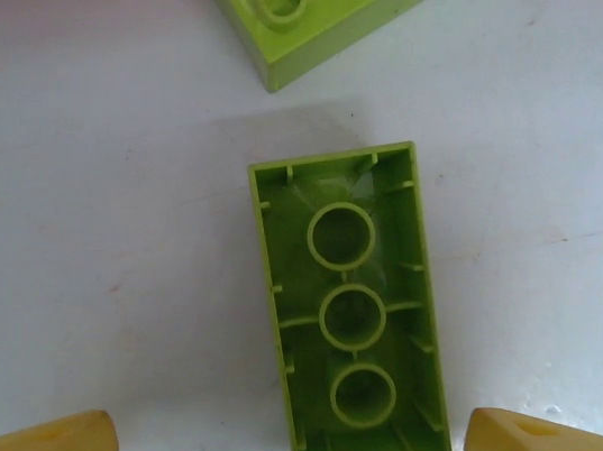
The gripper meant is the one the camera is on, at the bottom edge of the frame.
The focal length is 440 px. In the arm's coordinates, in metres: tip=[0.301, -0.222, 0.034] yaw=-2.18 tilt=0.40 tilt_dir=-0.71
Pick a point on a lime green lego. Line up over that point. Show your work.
Lime green lego: pixel (340, 223)
Spot straight below the gripper: (289, 432)
Offset right in the image ≈ 0.012 m
Offset up in the image ≈ 0.044 m
Image right, in the arm's axes = (cos(yaw), sin(yaw)) = (cos(-2.18), sin(-2.18)) = (-0.572, -0.820)
Image up, in the arm's axes = (-sin(yaw), cos(yaw)) = (0.820, -0.572)
Move = offset right * image right + offset up * image up = 0.012 * (-0.572, -0.820) + 0.044 * (0.820, -0.572) = (0.029, -0.035) m
Target = tip + move = (0.301, -0.222) + (0.029, -0.035) = (0.330, -0.257) m
Distance to move = sqrt(0.029^2 + (-0.035)^2) = 0.045 m
Lined up already (within 0.02 m)? 0.045 >= 0.02, so no
